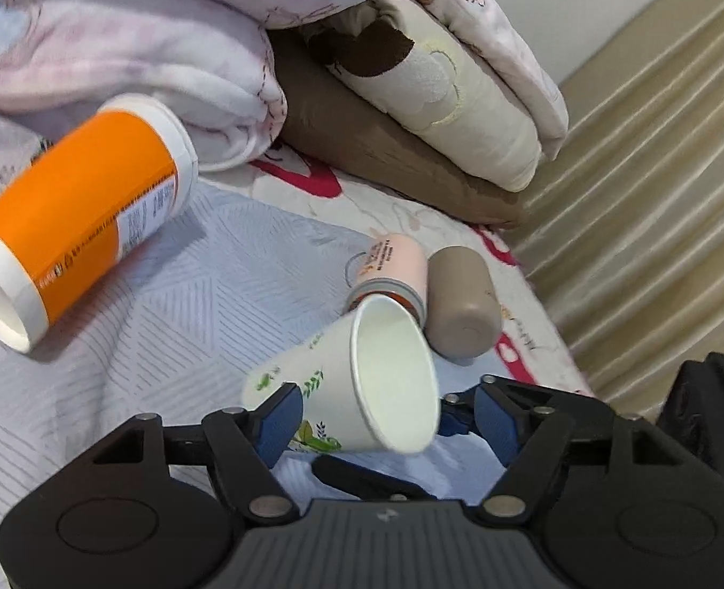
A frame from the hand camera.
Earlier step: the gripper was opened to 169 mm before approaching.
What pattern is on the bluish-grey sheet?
It has a geometric pattern of fine lines forming triangles.
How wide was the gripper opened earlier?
169 mm
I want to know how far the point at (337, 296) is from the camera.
~13.2 inches.
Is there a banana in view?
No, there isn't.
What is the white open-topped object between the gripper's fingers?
A cup
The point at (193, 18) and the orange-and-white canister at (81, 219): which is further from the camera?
The point at (193, 18).
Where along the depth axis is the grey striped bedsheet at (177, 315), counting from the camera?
~8.4 inches.
